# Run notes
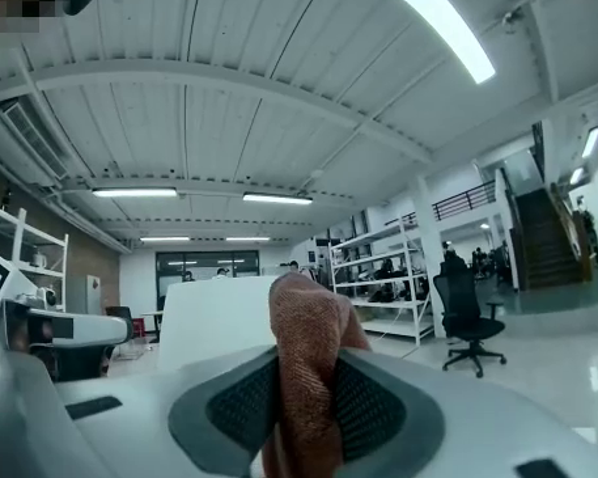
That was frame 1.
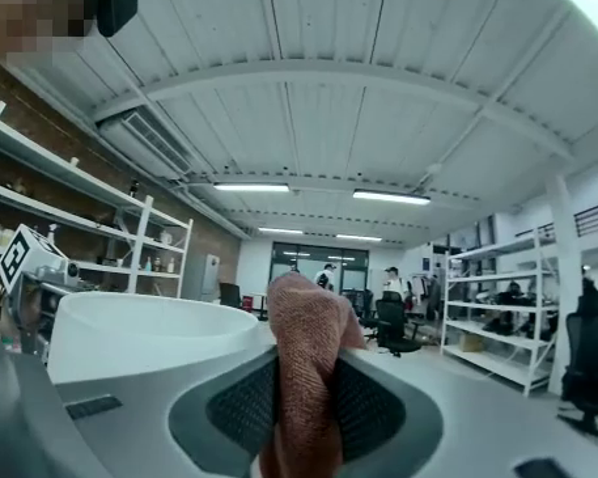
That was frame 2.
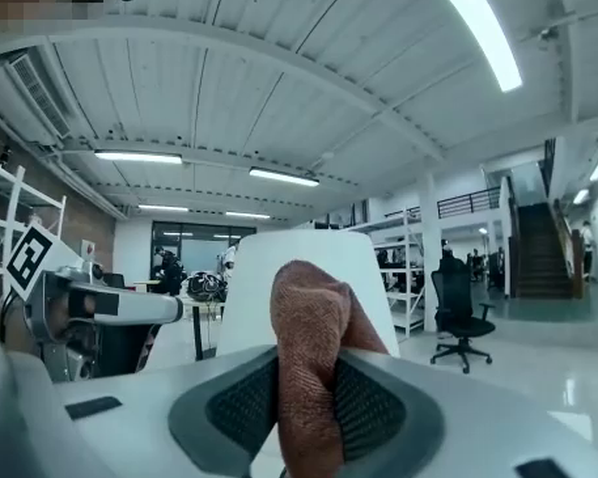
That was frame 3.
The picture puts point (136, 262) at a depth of 4.31 m.
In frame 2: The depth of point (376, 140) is 2.16 m.
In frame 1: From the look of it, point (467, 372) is 1.26 m from the camera.
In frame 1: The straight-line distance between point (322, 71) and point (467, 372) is 3.10 m.
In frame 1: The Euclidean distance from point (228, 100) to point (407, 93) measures 1.82 m.
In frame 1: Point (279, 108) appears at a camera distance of 1.87 m.
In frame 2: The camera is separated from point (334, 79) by 1.32 m.
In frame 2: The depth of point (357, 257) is 4.99 m.
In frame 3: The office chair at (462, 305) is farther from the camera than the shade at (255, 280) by 1.55 m.
